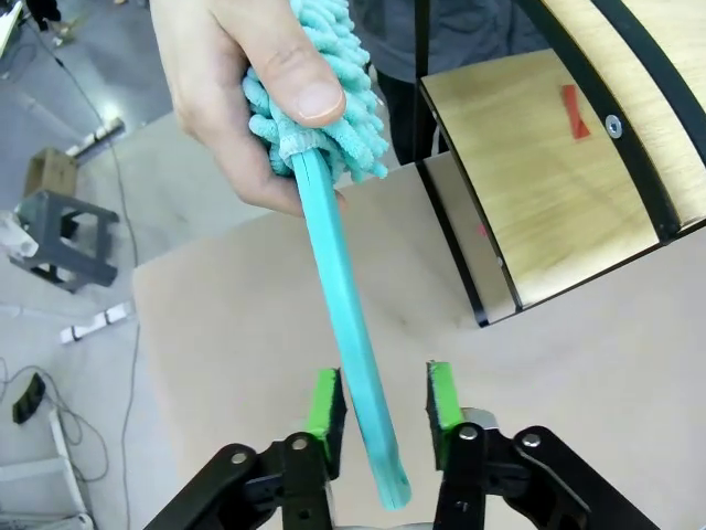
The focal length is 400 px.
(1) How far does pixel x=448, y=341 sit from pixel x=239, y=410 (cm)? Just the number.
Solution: 24.5
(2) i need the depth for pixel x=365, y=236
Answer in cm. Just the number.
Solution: 44.8
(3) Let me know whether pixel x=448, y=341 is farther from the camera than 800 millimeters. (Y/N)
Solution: N
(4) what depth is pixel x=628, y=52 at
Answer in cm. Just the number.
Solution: 9.6
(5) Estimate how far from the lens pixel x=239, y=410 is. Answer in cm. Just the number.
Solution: 42.4
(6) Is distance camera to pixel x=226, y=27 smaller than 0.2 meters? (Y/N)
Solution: Y
